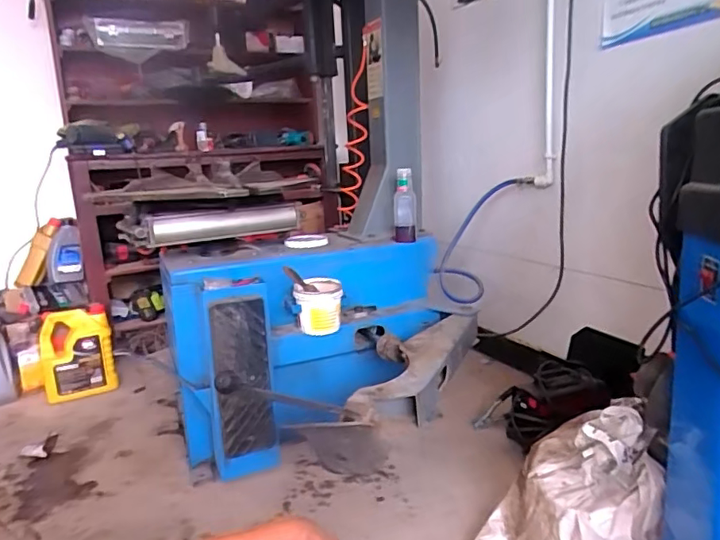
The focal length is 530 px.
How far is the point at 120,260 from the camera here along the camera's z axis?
2117 mm

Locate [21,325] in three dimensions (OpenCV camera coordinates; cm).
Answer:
(-119.6, 19.5, 187.8)

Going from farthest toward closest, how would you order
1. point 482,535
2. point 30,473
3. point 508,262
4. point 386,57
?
point 508,262, point 386,57, point 30,473, point 482,535

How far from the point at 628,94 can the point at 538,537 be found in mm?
1184

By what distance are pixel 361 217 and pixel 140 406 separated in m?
0.951

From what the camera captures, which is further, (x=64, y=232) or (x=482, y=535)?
(x=64, y=232)

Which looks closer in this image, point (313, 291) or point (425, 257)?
point (313, 291)

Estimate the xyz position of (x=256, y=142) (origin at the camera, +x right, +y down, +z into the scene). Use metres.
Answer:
(-0.439, -0.537, 2.239)

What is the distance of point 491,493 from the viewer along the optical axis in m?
1.202

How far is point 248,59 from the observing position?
8.074ft

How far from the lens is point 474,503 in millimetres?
1174

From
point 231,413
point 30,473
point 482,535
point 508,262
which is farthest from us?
point 508,262

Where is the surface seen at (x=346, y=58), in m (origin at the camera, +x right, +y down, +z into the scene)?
(-0.049, -0.769, 1.931)

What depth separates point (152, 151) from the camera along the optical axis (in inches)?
78.87

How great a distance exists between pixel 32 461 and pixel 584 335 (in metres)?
1.619

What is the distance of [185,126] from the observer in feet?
6.787

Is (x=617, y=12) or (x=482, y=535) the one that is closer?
(x=482, y=535)

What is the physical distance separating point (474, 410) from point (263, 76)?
1644 millimetres

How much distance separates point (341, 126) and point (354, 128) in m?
0.433

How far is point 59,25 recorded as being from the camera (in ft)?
6.728

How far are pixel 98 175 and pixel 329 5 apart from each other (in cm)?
105.2

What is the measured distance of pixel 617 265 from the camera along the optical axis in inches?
62.22

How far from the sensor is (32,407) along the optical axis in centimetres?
177.9
